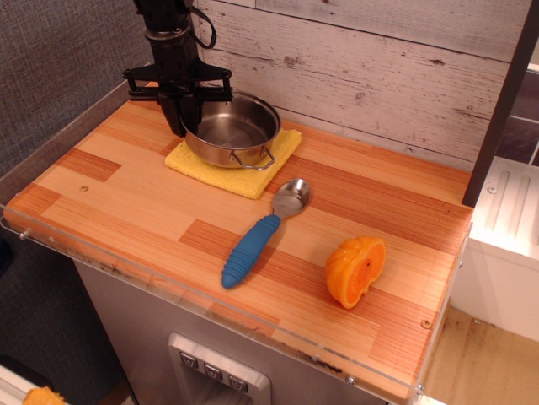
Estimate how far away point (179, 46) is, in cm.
44.6
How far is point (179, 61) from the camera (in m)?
0.456
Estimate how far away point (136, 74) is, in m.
0.480
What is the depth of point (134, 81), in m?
0.488
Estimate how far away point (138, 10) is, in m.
0.437
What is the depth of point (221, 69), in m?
0.476
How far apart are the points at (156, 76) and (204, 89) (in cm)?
4.6
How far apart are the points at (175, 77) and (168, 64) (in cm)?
1.3
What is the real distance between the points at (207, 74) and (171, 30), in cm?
5.2
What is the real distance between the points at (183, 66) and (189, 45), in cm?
2.4
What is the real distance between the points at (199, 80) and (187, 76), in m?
0.011
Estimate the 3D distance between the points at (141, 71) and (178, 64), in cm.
4.7
